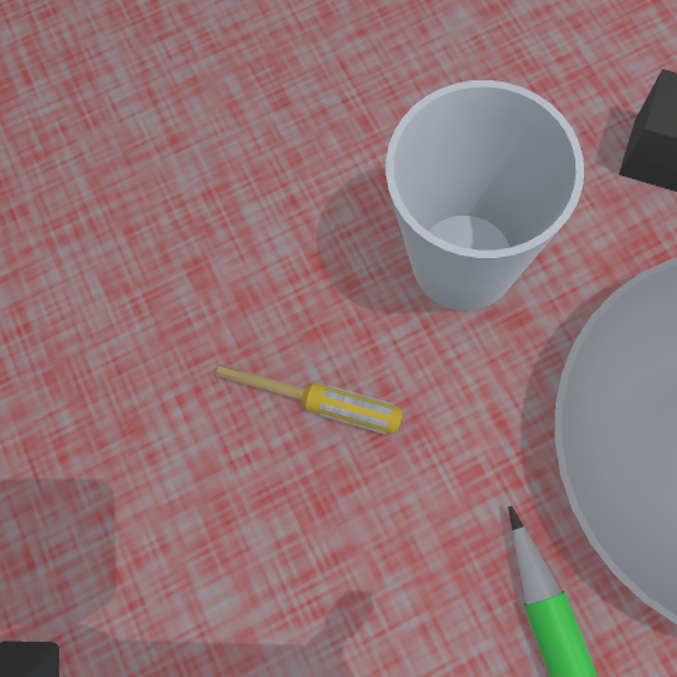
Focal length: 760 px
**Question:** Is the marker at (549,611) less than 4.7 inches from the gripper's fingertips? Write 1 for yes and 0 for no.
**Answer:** 0

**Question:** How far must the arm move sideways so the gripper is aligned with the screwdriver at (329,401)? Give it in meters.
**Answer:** left 0.022 meters

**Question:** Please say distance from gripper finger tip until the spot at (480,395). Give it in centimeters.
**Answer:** roughly 24.0 centimeters

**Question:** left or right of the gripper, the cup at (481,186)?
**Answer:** right

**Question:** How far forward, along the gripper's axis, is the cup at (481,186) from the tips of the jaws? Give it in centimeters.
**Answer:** roughly 23.9 centimeters

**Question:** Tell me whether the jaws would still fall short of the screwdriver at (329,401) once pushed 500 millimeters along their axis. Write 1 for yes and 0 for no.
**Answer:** 0

